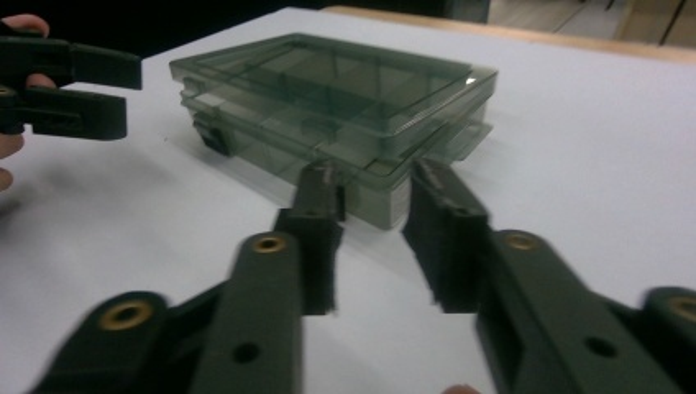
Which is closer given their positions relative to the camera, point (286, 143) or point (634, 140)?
point (286, 143)

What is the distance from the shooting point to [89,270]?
0.201 metres

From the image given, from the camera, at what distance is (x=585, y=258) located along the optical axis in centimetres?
17.9

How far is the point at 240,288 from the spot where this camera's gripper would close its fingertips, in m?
0.060

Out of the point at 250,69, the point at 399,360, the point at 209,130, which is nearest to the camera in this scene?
the point at 399,360

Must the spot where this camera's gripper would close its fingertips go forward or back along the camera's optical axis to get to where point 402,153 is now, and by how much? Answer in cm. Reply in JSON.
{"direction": "forward", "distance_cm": 7.6}

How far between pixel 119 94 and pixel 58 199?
0.180 metres

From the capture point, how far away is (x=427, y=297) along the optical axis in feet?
0.554

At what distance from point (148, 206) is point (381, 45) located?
1.042ft

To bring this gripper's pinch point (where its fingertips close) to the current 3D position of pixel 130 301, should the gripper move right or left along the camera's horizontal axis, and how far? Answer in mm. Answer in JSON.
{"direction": "left", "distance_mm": 46}

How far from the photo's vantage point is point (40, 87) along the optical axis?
0.172m

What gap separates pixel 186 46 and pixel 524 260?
1.749 ft

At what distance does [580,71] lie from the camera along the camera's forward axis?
0.333m

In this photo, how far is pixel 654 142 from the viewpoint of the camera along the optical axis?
245 mm

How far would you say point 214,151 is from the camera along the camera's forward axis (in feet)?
0.925

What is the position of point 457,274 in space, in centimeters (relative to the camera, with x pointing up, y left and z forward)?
(-1.7, -2.3, 7.6)

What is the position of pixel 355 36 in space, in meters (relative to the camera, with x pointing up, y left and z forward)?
(0.205, -0.010, 0.457)

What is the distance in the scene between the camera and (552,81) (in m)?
0.322

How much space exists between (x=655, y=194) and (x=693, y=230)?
0.094 ft

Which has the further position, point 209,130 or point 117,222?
point 209,130

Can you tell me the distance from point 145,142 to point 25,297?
15.3 centimetres

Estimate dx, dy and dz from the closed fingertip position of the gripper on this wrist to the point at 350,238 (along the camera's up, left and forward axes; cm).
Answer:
(-1.7, 0.7, 8.9)

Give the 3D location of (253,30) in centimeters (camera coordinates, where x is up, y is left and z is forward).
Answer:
(24.0, 13.5, 51.2)

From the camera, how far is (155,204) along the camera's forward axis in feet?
0.788

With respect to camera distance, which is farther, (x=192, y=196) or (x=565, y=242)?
(x=192, y=196)

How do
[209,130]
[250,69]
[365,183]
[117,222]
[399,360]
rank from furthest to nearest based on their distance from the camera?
[250,69], [209,130], [117,222], [365,183], [399,360]

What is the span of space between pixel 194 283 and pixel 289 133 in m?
0.102
